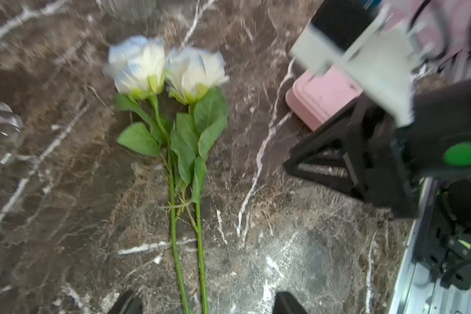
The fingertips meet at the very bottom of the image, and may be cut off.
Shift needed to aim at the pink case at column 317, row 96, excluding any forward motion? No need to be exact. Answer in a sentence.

The alignment correction needed for the pink case in the gripper frame is 151 mm right and 36 mm up.

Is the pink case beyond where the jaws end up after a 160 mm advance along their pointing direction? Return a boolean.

True

